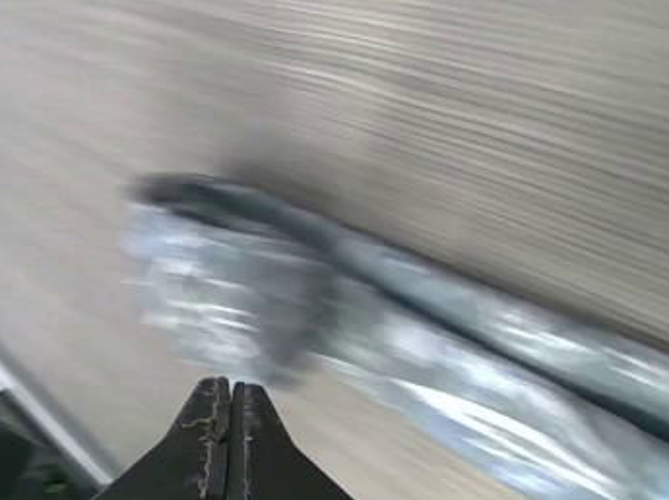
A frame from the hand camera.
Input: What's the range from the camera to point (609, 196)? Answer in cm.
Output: 18.0 centimeters
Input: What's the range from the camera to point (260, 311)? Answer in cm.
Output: 21.3 centimeters
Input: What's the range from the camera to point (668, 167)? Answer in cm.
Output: 17.0 centimeters
